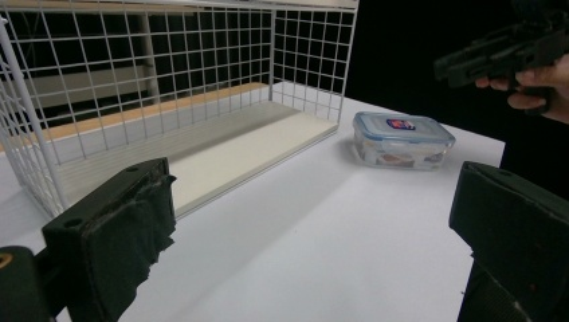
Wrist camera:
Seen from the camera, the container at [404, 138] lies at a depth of 0.371 meters.
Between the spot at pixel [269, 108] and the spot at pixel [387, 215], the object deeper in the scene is the spot at pixel [269, 108].
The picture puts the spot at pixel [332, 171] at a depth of 0.383 meters.
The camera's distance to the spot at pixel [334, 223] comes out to 0.292 meters.
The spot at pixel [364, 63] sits 0.808 meters from the camera.
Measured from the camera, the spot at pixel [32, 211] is 0.274 meters away.
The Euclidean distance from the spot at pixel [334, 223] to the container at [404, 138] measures 0.159 meters.
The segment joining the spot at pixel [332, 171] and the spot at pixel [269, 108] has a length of 0.210 meters.
